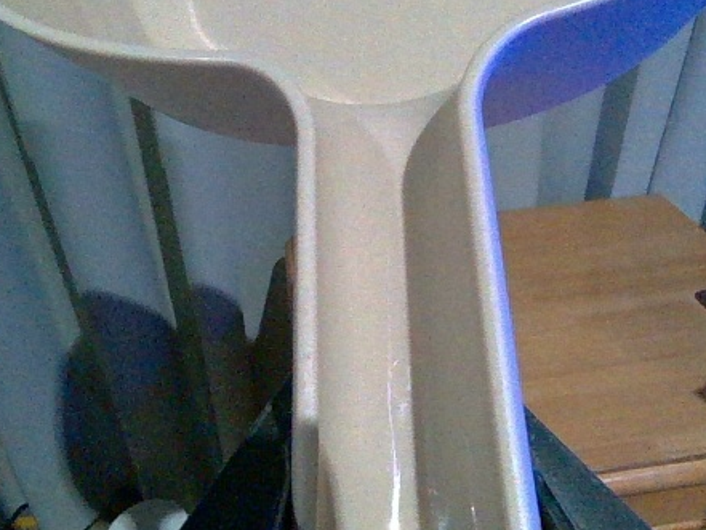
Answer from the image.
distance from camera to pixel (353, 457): 0.083m
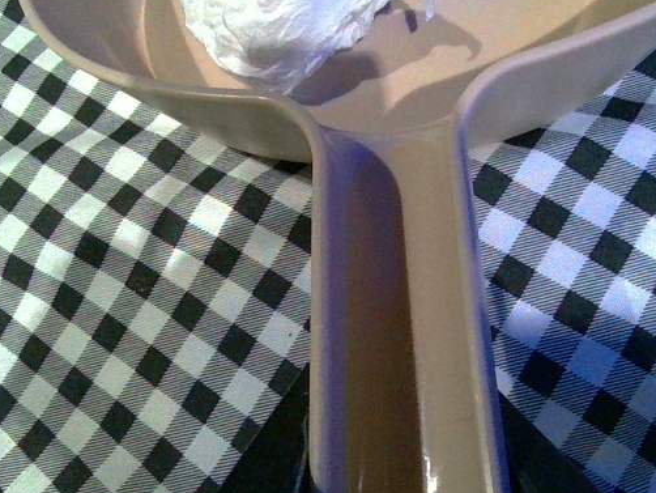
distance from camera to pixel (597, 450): 0.141m
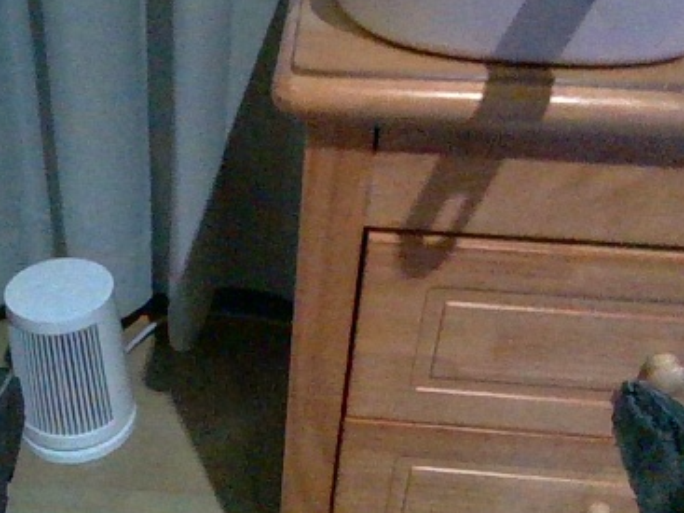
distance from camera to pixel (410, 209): 0.416m
